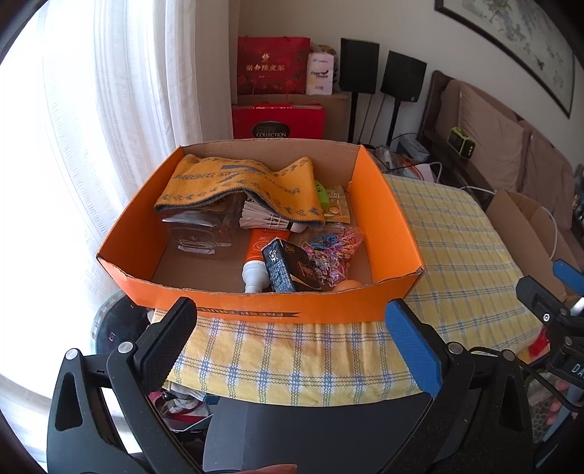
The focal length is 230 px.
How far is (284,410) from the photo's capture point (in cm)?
16.9

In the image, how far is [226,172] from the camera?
286 mm

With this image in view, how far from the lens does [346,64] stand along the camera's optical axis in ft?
2.060

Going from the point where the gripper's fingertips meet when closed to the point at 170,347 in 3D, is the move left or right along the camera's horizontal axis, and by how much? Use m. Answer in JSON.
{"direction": "left", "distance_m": 0.046}

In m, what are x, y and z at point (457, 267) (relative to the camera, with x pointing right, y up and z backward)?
(0.252, -0.050, -0.270)

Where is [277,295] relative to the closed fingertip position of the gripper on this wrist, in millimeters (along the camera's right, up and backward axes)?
(-9, -8, -22)

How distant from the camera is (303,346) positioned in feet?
0.649

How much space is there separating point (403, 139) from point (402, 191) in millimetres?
829

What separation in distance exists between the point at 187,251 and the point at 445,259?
373mm

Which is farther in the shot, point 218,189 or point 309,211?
point 309,211

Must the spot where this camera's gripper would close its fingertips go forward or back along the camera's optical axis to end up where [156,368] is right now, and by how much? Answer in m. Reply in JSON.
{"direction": "back", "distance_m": 0.072}

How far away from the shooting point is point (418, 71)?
2.175ft

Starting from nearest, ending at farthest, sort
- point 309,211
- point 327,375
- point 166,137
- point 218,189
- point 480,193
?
point 327,375
point 218,189
point 309,211
point 166,137
point 480,193

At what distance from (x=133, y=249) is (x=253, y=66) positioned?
63.7 centimetres

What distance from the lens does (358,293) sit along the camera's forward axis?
0.155 metres

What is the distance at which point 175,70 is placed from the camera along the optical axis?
249 millimetres

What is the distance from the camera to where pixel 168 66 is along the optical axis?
241mm

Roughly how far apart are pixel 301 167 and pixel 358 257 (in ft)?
0.508

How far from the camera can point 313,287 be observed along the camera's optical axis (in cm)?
20.6

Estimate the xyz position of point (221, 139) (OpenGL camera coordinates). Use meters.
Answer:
(-0.173, 0.238, -0.510)

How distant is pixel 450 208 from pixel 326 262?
324 mm

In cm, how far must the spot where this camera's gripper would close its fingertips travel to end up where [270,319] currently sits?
8.7

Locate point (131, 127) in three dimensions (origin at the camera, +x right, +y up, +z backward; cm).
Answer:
(-26.6, 17.8, -27.6)

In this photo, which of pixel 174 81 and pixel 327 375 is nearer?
pixel 327 375

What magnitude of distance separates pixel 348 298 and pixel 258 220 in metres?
0.158

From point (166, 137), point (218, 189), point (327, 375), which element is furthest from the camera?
point (166, 137)

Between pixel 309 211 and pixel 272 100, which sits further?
pixel 272 100
